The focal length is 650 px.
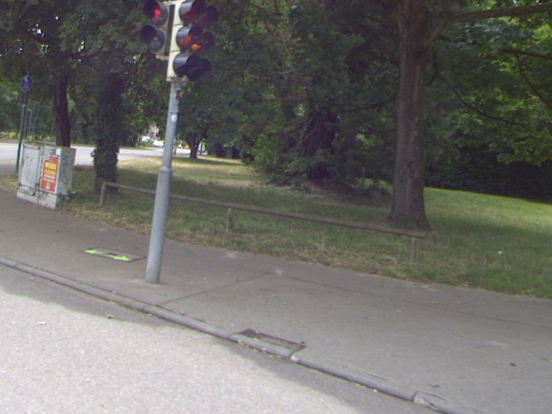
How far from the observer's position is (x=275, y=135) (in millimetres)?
27342

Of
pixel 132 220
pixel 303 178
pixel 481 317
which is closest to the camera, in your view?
pixel 481 317

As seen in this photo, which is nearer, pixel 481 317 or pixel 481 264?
pixel 481 317

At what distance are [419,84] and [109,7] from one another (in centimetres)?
641

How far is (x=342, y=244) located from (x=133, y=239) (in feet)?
11.0

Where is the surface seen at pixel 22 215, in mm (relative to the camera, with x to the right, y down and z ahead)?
(-4209, 148, 10315)

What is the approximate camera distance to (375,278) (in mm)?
9272

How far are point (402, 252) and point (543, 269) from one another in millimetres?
2300

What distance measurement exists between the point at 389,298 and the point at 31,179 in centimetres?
735

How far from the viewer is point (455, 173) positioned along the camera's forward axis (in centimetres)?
4113

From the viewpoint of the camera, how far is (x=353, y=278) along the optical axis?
9079 mm

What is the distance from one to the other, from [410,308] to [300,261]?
224 centimetres

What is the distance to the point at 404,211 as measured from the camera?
13571 millimetres

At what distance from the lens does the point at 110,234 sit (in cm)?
977

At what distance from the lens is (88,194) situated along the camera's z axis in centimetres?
1292

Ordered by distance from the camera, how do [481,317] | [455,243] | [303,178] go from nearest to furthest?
[481,317]
[455,243]
[303,178]

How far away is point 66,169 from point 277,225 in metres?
4.06

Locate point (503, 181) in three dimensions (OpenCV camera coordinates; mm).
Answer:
(12947, -1533, 40175)

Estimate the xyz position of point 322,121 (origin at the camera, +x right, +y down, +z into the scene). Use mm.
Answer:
(1627, -3000, 23911)

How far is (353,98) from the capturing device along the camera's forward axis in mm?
18193

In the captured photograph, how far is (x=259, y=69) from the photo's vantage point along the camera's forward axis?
11.1 m

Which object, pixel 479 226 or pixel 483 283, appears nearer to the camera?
pixel 483 283

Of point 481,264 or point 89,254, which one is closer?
point 89,254
